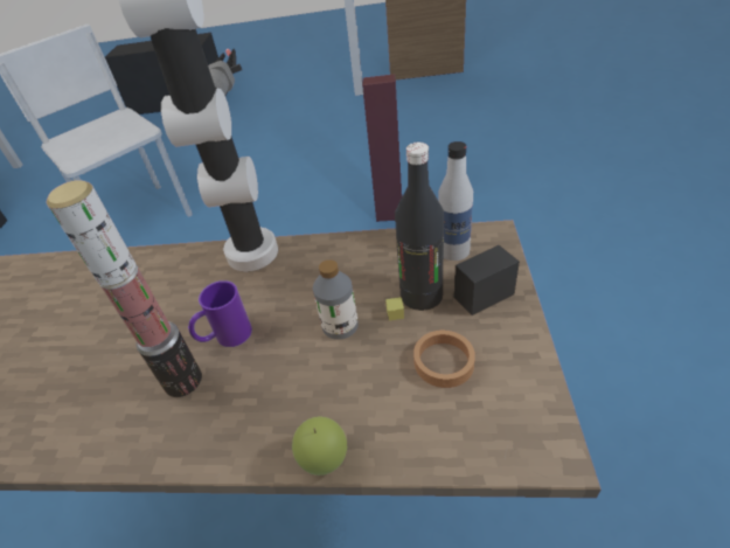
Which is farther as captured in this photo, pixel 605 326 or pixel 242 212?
pixel 605 326

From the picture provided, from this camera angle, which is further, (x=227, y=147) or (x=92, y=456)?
(x=227, y=147)

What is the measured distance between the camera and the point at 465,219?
90.0 cm

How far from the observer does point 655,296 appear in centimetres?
178.2

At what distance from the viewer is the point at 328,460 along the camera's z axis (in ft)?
2.129

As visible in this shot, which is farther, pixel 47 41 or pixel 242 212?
pixel 47 41

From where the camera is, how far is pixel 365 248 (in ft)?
3.337

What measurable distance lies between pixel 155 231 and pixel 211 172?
65.44 inches

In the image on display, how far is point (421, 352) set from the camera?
812mm

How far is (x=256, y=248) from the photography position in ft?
3.255

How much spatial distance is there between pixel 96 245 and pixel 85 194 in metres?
0.066

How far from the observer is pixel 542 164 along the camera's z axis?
7.910 ft

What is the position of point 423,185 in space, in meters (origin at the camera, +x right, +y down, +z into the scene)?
(0.084, -0.129, 0.728)

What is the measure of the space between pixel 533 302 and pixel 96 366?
77.7 centimetres

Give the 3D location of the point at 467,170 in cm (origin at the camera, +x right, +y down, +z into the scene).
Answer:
(49.6, -50.5, 244.1)

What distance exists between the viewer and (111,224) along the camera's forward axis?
1.928 ft

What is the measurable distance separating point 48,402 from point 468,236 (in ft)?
2.615
